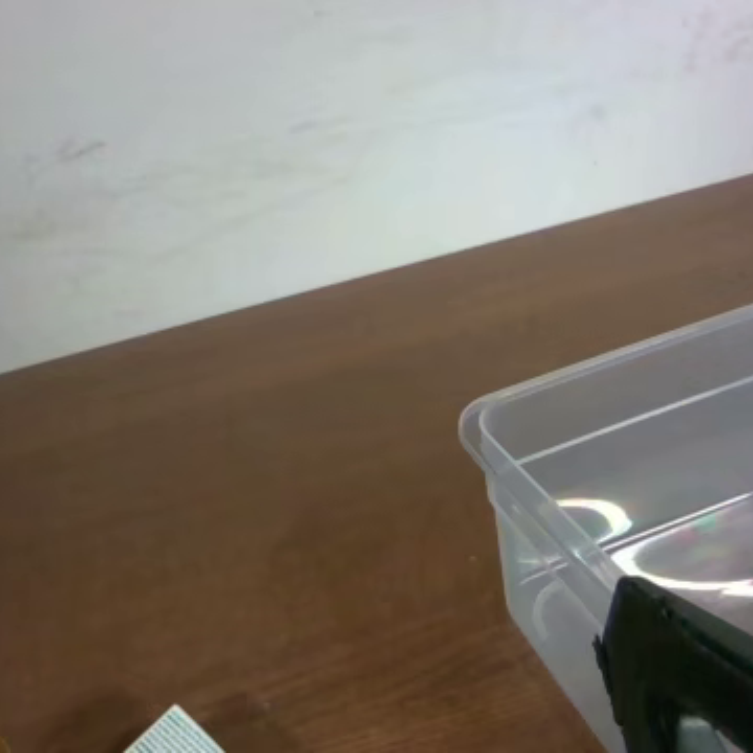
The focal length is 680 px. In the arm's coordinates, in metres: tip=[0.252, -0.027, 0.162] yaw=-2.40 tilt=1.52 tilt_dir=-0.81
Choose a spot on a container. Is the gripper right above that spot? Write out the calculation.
Container: at (720, 463)
Going straight down, the gripper lands: below the image
Gap right in the image ≈ 0.172 m
Gap up in the image ≈ 0.182 m
Image right, in the arm's axes = (cos(yaw), sin(yaw)) = (cos(-2.40), sin(-2.40)) = (-0.737, -0.675)
Image up, in the arm's axes = (-sin(yaw), cos(yaw)) = (0.675, -0.737)
Move = gap right · image right + gap up · image up = 0.172 · (-0.737, -0.675) + 0.182 · (0.675, -0.737) = (-0.004, -0.250) m
Goal = tip + move = (0.252, -0.027) + (-0.004, -0.250) = (0.248, -0.277) m
Length of the move = √((-0.004)² + (-0.250)²) = 0.250 m
Lined up (within 0.02 m)? 0.250 ≥ 0.02, so no
